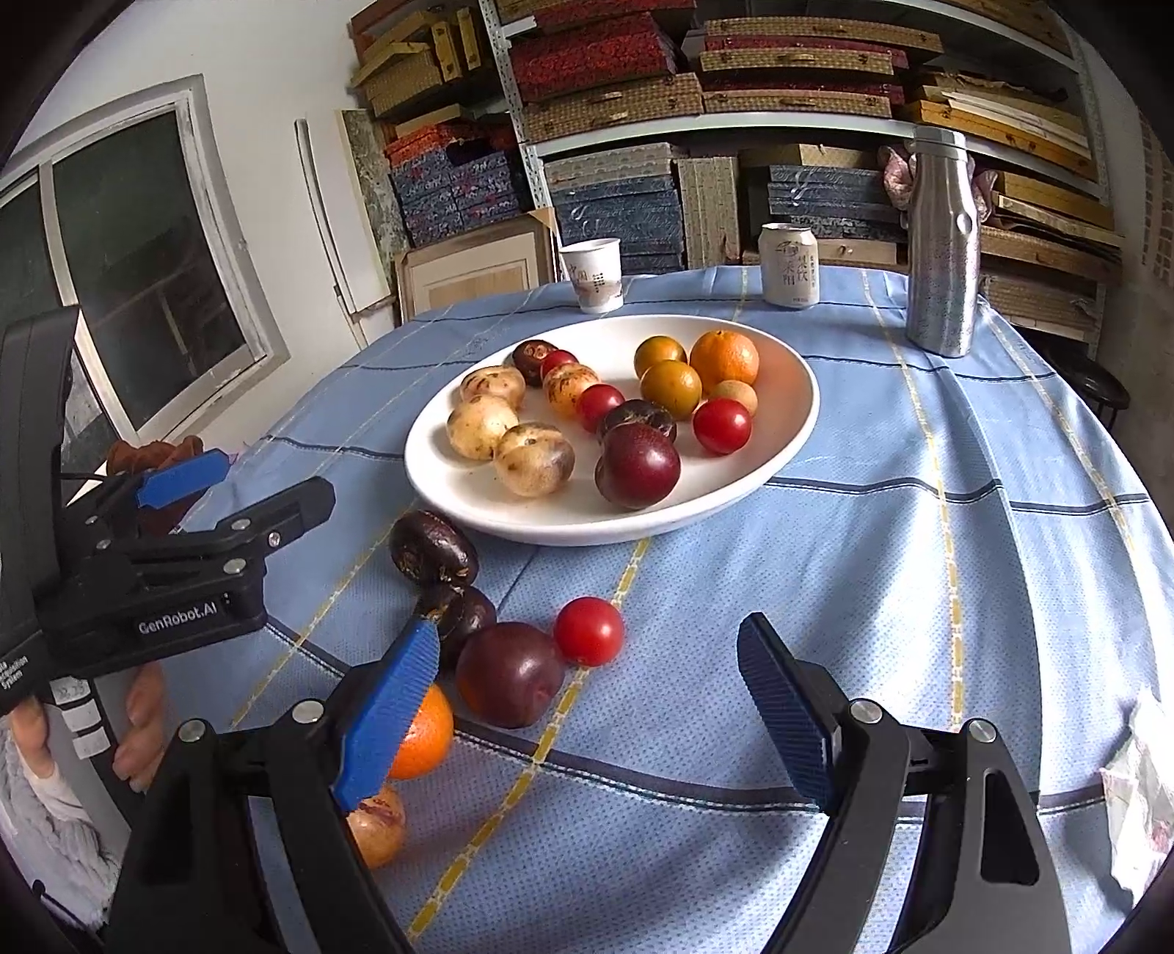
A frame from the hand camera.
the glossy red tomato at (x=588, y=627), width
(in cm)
Roughly 2.6 centimeters.
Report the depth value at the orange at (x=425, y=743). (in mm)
Roughly 128 millimeters.
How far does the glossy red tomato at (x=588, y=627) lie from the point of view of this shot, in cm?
Roughly 16.1 centimeters.
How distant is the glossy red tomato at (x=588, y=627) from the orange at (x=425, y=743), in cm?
Roughly 7.2 centimeters.
